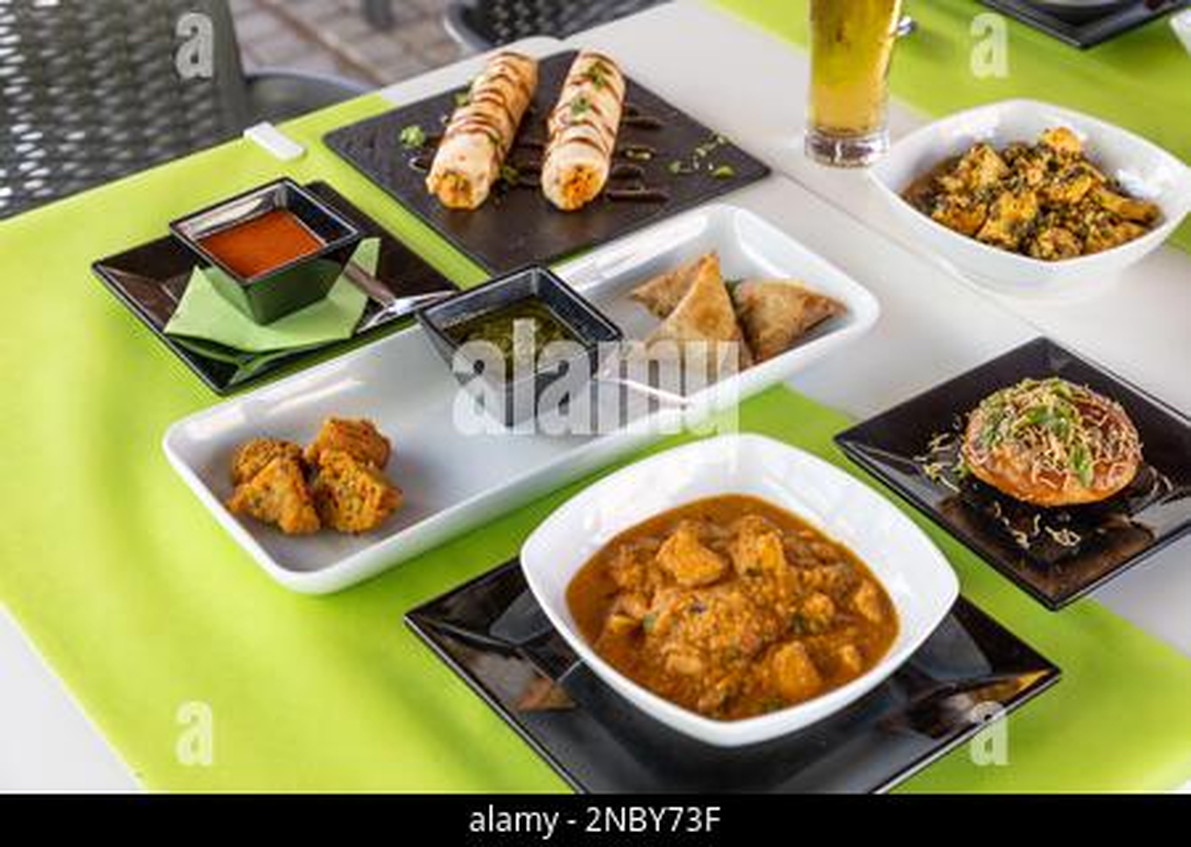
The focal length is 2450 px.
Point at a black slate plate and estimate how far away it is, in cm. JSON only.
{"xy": [681, 763], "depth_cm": 103.0}
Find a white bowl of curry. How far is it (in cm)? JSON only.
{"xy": [739, 588], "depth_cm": 105.9}
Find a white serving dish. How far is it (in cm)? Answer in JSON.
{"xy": [483, 456], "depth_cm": 120.0}
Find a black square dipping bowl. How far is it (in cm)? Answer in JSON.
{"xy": [493, 366], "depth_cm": 119.6}
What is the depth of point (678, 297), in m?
1.28
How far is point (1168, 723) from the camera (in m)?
1.05
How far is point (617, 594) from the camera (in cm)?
107.6
